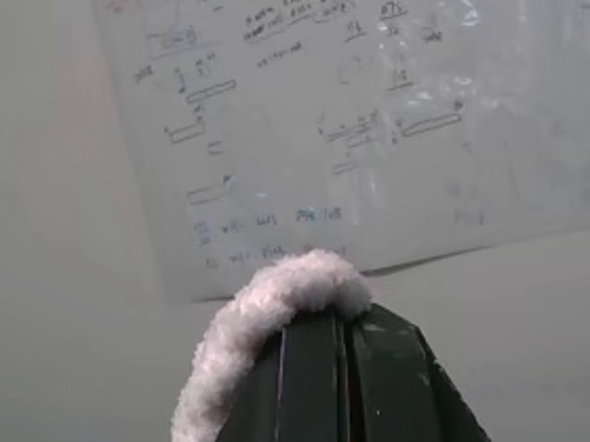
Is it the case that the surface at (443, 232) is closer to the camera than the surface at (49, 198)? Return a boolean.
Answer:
True
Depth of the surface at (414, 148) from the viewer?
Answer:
1171 mm.
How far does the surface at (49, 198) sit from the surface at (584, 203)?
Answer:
838 mm.
